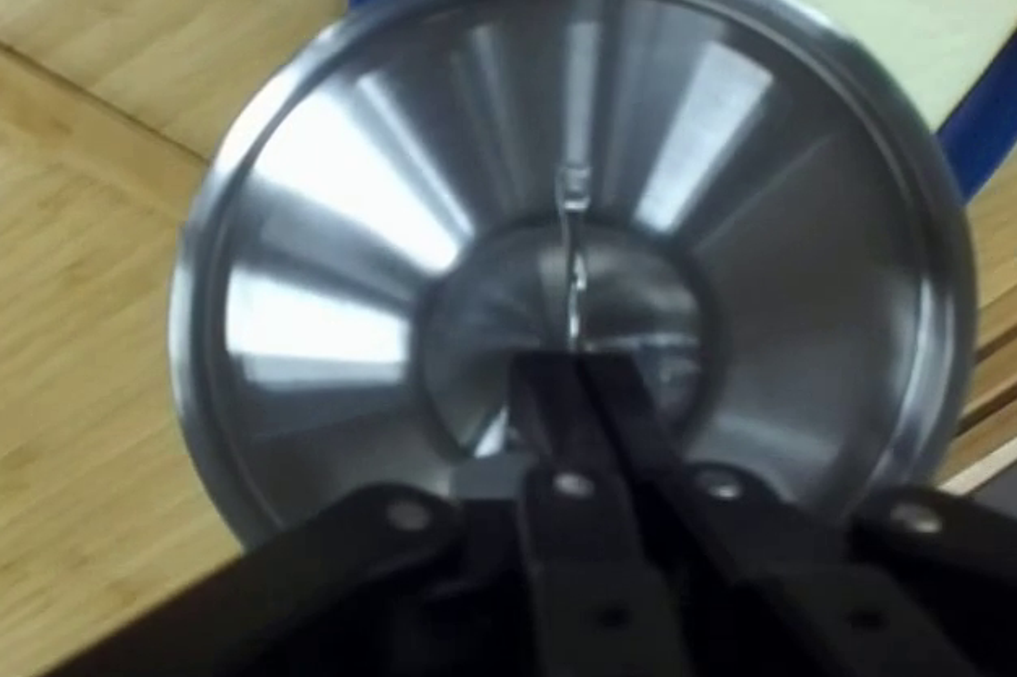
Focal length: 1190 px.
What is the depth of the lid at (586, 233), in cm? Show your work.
Physical span ≈ 12.1 cm
Opposite edges: (179, 253), (963, 216)
Span in pixels = sqrt((963 - 179)^2 + (253 - 216)^2) = 785 px
Depth = focal length * physical span / span in pixels = 1190 * 12.1 / 785 = 18.3 cm
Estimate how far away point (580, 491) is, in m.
0.126
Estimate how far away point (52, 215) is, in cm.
39.9
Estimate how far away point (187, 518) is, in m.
0.456
